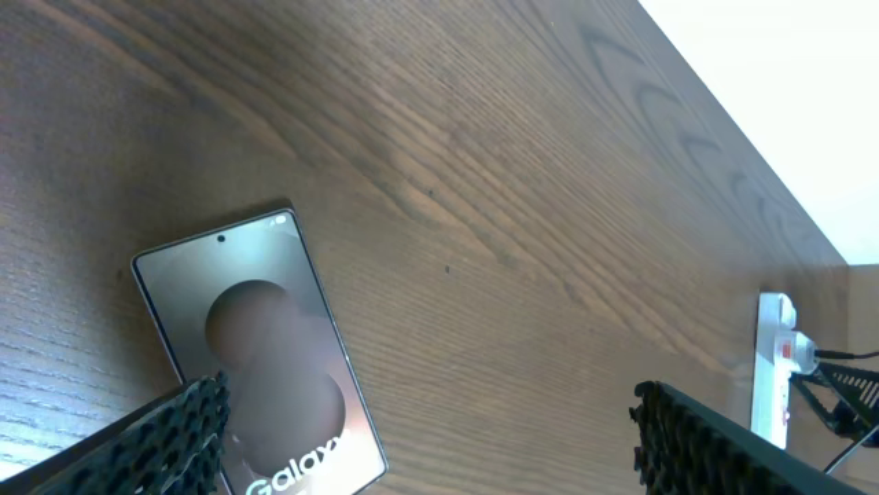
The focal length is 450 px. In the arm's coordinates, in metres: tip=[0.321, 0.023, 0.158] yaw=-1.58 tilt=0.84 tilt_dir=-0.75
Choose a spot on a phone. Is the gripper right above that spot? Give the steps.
Phone: at (227, 281)
Spot straight below the gripper: (248, 347)
Error right in the picture ~ -0.012 m
Error up in the picture ~ 0.033 m
Picture right, in the arm's axes = (cos(yaw), sin(yaw)) = (cos(-1.58), sin(-1.58)) = (-0.009, -1.000)
Picture up, in the arm's axes = (-sin(yaw), cos(yaw)) = (1.000, -0.009)
Move = error right * picture right + error up * picture up = -0.012 * (-0.009, -1.000) + 0.033 * (1.000, -0.009) = (0.033, 0.012) m
New position = tip + move = (0.321, 0.023) + (0.033, 0.012) = (0.354, 0.035) m
Distance to move = sqrt(0.033**2 + 0.012**2) = 0.035 m
Lined up (within 0.02 m)? 0.035 >= 0.02, so no
